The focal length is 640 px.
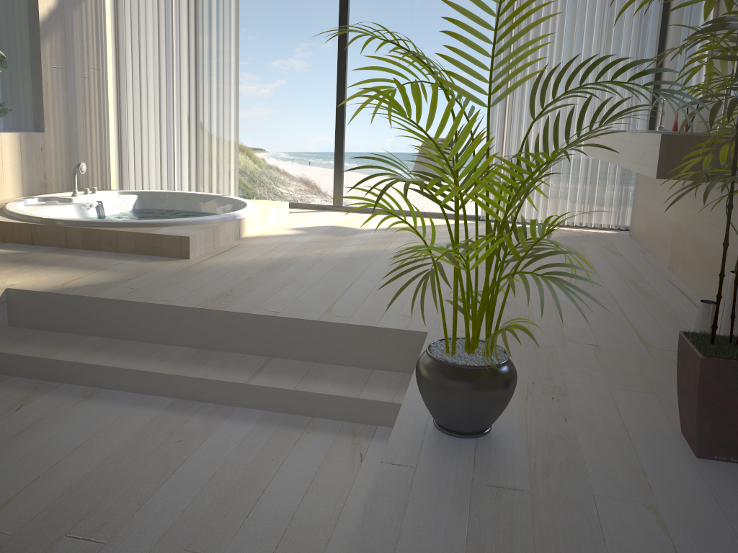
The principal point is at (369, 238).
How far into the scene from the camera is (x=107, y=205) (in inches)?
185

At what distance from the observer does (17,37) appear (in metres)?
4.59

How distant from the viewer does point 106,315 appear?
8.78 ft

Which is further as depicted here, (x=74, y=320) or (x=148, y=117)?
(x=148, y=117)

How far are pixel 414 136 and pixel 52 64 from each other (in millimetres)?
11167

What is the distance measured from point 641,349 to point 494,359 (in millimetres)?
1017

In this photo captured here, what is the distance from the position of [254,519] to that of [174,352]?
3.44 feet

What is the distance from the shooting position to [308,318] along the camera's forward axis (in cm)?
252

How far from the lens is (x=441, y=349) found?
163 cm

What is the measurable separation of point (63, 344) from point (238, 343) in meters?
0.72

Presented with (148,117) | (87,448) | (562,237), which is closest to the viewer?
(87,448)

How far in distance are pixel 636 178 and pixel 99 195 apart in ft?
13.2

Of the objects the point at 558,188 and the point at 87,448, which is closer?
the point at 87,448

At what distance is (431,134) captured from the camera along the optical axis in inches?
606

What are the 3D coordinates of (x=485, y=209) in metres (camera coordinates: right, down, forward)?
(0.27, -0.07, 1.48)

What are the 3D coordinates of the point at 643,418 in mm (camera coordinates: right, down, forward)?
(758, 498, 1759)

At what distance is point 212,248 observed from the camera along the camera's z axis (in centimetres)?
372

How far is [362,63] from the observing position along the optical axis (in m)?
15.2

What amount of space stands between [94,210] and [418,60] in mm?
3651

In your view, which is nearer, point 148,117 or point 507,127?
point 507,127

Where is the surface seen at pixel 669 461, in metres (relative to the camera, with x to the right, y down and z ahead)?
(0.72, 0.54, 1.54)

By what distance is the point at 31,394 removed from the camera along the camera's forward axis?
7.70ft

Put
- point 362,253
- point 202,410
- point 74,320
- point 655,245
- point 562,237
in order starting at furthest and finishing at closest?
point 562,237 → point 655,245 → point 362,253 → point 74,320 → point 202,410
